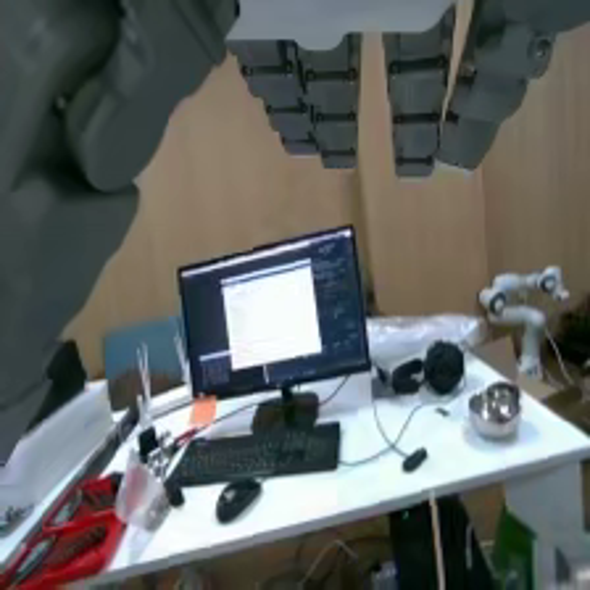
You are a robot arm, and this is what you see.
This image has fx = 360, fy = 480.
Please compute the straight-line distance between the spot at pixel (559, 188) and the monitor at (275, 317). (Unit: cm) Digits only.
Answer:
281.9
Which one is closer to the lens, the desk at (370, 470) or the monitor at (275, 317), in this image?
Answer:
desk
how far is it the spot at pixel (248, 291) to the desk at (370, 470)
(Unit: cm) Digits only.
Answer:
52.5
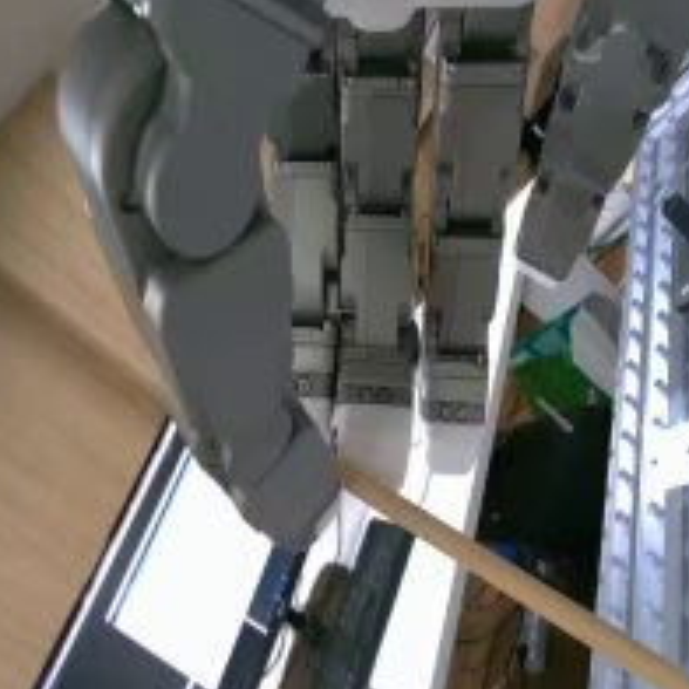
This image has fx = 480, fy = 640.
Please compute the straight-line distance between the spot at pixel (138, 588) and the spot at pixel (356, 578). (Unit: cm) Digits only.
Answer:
38.1
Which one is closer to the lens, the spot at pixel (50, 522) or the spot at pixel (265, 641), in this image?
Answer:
spot at pixel (265, 641)
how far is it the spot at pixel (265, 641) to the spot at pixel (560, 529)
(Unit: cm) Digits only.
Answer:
56.3
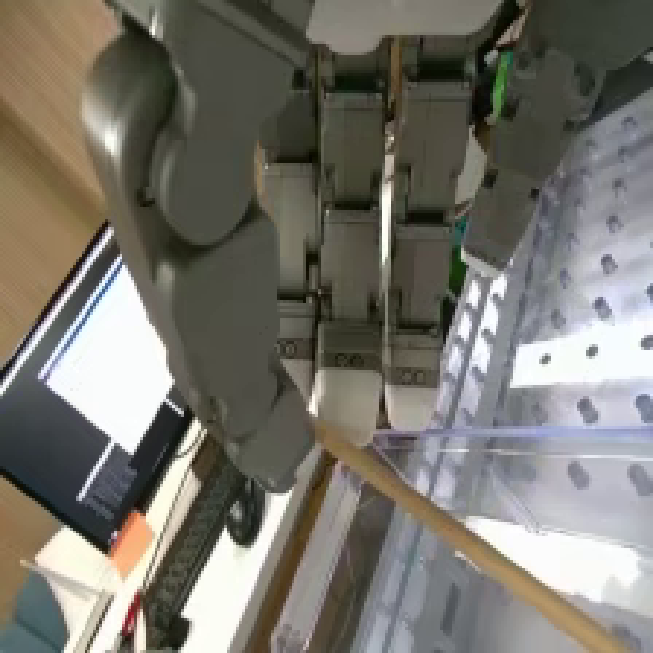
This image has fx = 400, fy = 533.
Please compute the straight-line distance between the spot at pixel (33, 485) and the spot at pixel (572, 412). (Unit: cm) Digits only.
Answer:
88.9
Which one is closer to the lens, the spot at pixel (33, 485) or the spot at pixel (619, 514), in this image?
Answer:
spot at pixel (619, 514)
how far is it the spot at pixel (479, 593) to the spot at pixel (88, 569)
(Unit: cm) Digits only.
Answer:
138.3
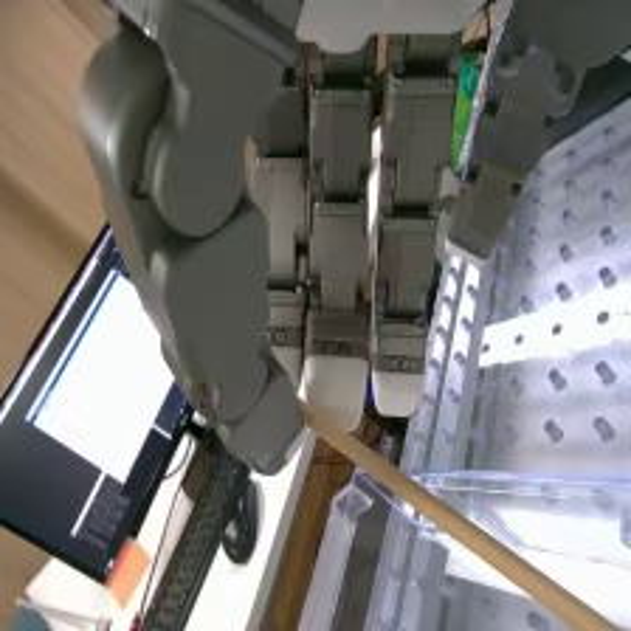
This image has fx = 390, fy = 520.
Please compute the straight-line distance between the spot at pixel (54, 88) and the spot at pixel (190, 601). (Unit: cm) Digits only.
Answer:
249.4
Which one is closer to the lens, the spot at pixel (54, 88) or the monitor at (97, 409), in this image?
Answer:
monitor at (97, 409)
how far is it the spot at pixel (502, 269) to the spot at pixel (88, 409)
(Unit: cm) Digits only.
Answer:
81.4
